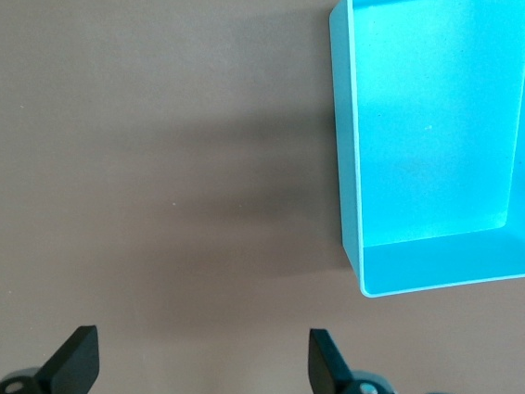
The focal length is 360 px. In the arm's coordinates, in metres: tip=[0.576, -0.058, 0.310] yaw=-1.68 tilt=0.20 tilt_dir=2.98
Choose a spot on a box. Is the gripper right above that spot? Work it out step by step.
Box: at (346, 169)
Spot straight below the gripper: (221, 178)
Gap right in the picture ~ 0.142 m
Gap up in the picture ~ 0.022 m
Picture right, in the arm's axes = (cos(yaw), sin(yaw)) = (cos(-1.68), sin(-1.68)) = (-0.109, -0.994)
Picture up, in the arm's axes = (-sin(yaw), cos(yaw)) = (0.994, -0.109)
Move = gap right * picture right + gap up * picture up = 0.142 * (-0.109, -0.994) + 0.022 * (0.994, -0.109) = (0.006, -0.144) m
New position = tip + move = (0.576, -0.058) + (0.006, -0.144) = (0.582, -0.202) m
Distance to move = sqrt(0.006**2 + (-0.144)**2) = 0.144 m
Lined up (within 0.02 m)? 0.144 >= 0.02, so no
